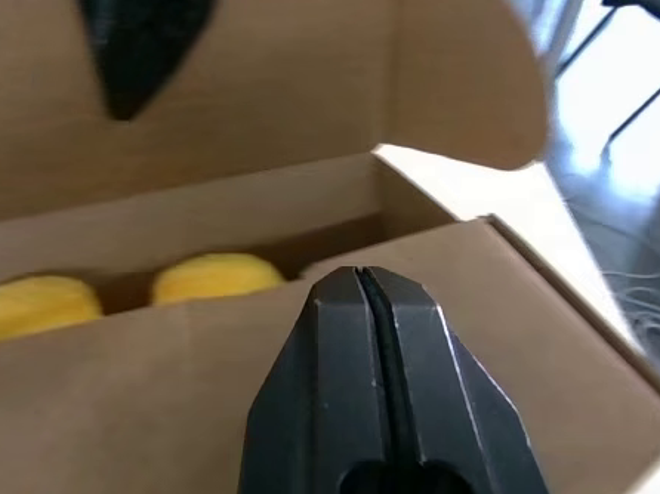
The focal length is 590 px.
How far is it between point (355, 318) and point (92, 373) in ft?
0.202

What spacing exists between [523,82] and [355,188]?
0.074 metres

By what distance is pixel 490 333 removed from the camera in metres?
0.130

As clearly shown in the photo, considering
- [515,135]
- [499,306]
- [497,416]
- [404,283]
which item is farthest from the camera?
[515,135]

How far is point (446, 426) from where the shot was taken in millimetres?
61

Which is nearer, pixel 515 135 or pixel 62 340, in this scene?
pixel 62 340

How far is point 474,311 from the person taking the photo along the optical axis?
0.441ft

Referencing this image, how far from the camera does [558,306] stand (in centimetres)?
13.7

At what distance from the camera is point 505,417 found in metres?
0.065

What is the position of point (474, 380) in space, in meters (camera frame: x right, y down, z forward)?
(0.017, 0.016, 0.069)

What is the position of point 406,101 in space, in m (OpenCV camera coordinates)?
(0.027, -0.052, 0.209)

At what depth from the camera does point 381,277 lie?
9.7 centimetres

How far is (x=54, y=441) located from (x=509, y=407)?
0.251ft

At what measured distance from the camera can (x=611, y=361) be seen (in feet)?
0.413

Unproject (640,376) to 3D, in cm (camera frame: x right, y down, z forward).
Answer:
(6.6, 2.8, 12.5)

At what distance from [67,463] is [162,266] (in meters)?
0.118

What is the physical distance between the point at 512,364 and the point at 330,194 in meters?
0.117

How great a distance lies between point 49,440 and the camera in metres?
0.098

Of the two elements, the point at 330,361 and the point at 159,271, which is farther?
the point at 159,271

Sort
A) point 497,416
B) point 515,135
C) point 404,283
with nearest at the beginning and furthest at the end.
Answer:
1. point 497,416
2. point 404,283
3. point 515,135

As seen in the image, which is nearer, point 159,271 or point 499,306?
point 499,306

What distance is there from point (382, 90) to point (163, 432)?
0.146m

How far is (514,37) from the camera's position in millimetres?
177
